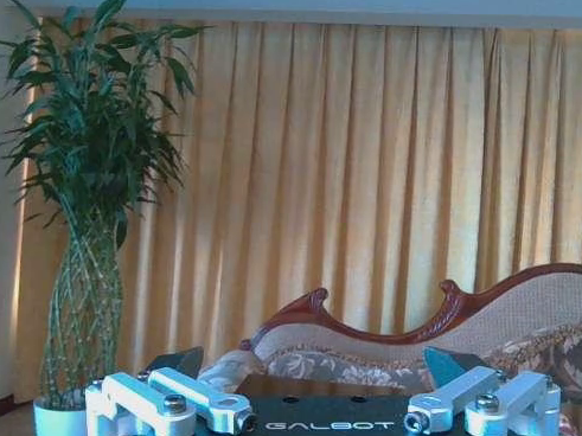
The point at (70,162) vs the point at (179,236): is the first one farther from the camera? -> no
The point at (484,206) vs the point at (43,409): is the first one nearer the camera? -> no
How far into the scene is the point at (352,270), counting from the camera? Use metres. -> 2.58
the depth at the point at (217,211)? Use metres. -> 2.67
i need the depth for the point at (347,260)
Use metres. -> 2.59
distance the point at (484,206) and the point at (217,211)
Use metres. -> 1.48
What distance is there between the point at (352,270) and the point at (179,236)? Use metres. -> 1.00
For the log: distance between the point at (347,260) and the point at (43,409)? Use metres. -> 1.62
